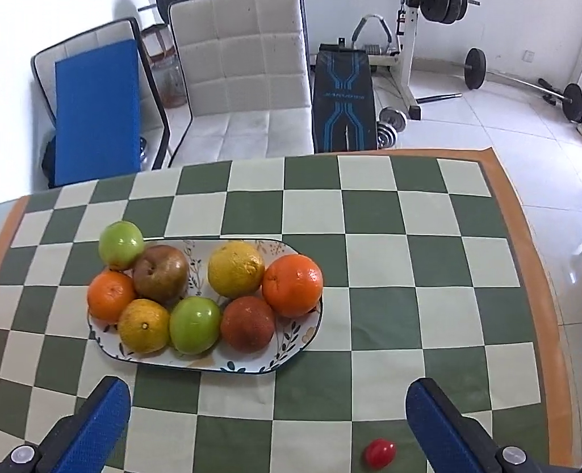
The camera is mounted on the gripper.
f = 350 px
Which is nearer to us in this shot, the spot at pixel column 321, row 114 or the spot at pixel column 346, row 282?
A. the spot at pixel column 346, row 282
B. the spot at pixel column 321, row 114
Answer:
A
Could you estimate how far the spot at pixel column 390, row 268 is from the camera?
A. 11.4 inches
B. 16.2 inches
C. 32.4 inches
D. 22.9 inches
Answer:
B
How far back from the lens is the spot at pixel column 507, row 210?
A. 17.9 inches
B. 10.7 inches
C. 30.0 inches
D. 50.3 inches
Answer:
A
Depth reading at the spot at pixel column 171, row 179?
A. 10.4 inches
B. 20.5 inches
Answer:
B
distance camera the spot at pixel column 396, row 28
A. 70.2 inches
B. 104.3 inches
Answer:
A
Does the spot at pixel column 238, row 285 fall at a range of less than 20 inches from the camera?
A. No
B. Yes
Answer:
B
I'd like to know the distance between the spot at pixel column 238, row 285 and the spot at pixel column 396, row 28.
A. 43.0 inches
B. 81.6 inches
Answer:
B
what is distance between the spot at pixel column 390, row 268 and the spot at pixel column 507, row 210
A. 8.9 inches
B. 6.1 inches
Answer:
A
